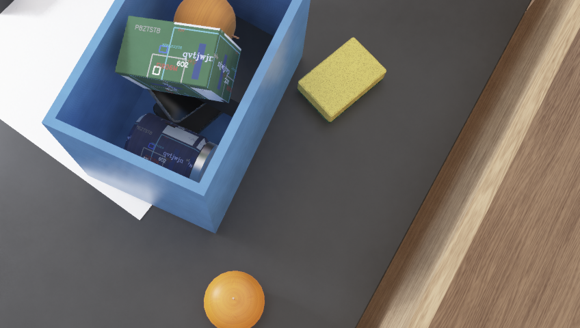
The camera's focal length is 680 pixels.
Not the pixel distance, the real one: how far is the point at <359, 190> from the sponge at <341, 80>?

16.3 centimetres

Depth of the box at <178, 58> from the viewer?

77.7 centimetres

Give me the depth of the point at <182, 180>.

74.6 centimetres

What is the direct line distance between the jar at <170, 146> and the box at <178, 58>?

16.1 centimetres

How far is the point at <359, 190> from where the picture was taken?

98.1 centimetres

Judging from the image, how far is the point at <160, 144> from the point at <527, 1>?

62.3 centimetres

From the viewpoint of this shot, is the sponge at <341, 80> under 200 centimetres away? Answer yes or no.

yes

